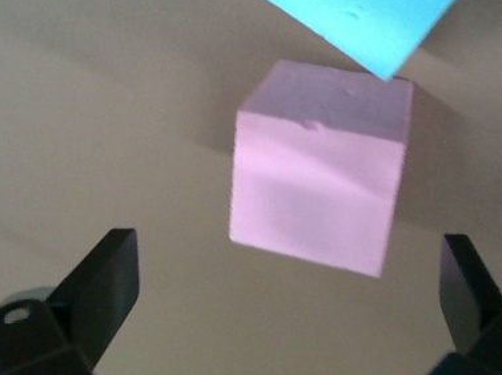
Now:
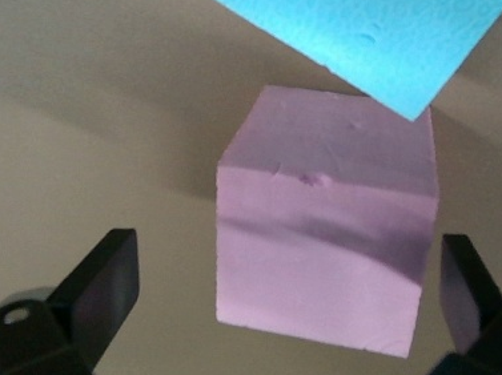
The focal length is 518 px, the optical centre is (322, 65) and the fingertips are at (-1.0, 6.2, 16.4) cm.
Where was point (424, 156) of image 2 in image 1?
[399, 116]
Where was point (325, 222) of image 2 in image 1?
[318, 160]
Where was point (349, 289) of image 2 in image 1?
[334, 216]
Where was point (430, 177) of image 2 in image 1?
[402, 130]
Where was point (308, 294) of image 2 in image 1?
[302, 219]
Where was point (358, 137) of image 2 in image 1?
[350, 100]
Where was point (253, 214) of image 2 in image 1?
[263, 151]
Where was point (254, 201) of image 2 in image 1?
[264, 141]
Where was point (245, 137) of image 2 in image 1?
[260, 93]
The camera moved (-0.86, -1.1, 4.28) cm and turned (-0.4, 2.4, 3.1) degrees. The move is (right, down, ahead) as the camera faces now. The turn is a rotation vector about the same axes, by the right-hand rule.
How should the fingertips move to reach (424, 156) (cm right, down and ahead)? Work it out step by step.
Same point in image 1: (399, 116)
Lens distortion: small
Corrected for the turn = (399, 116) rotated by (0.4, -2.4, -3.1) degrees = (379, 108)
Shift in y = 108 - 156 = -48 px
Pixels from centre = 108 - 65 = 43 px
Depth = (focal length × move down - pixels from centre × move ahead) / shift = (518 × (-1.1) - 43 × 4.28) / (-48) = (-569.8 - 184.04) / (-48) = -753.84 / (-48) = 15.7 cm
Right of the camera = (x - centre x) × depth / focal length = (424 - 322) × 15.7 / 518 = 3.1 cm
Down from the camera = (y - centre y) × depth / focal length = (156 - 65) × 15.7 / 518 = 2.8 cm
From the fingertips = (right, down, depth) - fingertips = (3.1, 2.8, 15.7) - (-1.0, 6.2, 16.4) = (4.1, -3.4, -0.7) cm
Between the fingers? no
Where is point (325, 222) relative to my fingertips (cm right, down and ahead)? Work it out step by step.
Same point in image 1: (318, 160)
Lens distortion: small
Corrected for the turn = (318, 160) rotated by (0.4, -2.4, -3.1) degrees = (301, 157)
Shift in y = 157 - 222 = -65 px
Pixels from centre = 157 - 65 = 92 px
Depth = (focal length × move down - pixels from centre × move ahead) / shift = (518 × (-1.1) - 92 × 4.28) / (-65) = (-569.8 - 393.76) / (-65) = -963.56 / (-65) = 14.8 cm
Right of the camera = (x - centre x) × depth / focal length = (325 - 322) × 14.8 / 518 = 0.1 cm
Down from the camera = (y - centre y) × depth / focal length = (222 - 65) × 14.8 / 518 = 4.5 cm
From the fingertips = (right, down, depth) - fingertips = (0.1, 4.5, 14.8) - (-1.0, 6.2, 16.4) = (1.1, -1.7, -1.6) cm
Between the fingers? no
